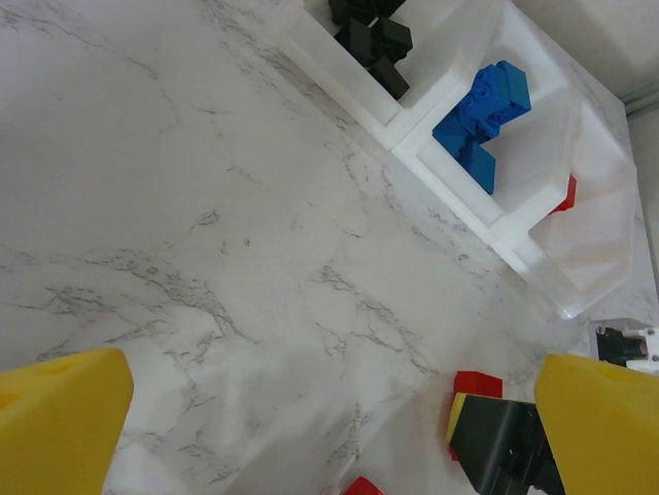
> Which one's further back, the point at (406,71) or the point at (564,41)? Answer in a sentence.
Comparing how far the point at (406,71) and the point at (564,41) are from the camera, the farther is the point at (564,41).
> Quick one: depth of the point at (514,242)? Answer in a sentence.
The point at (514,242) sits 33.4 cm from the camera.
> Find the depth of the point at (150,165). Answer in a sentence.
From the viewpoint of this photo, the point at (150,165) is 22.7 cm away.
> Which is farther from the spot the photo was taken from, the point at (220,117) or the point at (462,341)? Answer in a sentence.
Measured from the camera, the farther of the point at (220,117) and the point at (462,341) is the point at (462,341).
